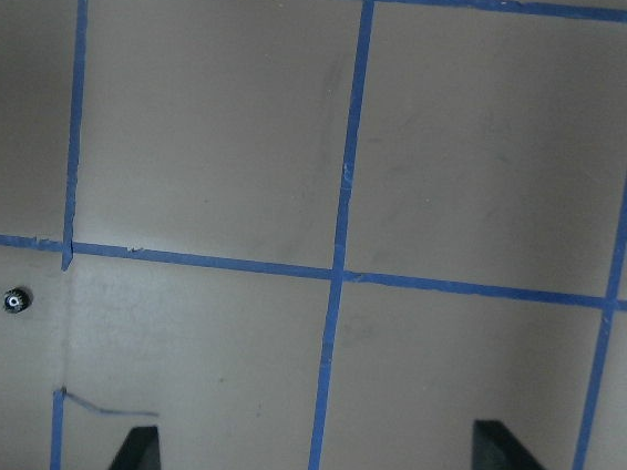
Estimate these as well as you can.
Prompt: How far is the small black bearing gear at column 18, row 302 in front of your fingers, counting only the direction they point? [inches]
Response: 12.2 in

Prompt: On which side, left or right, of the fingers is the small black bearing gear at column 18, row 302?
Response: Left

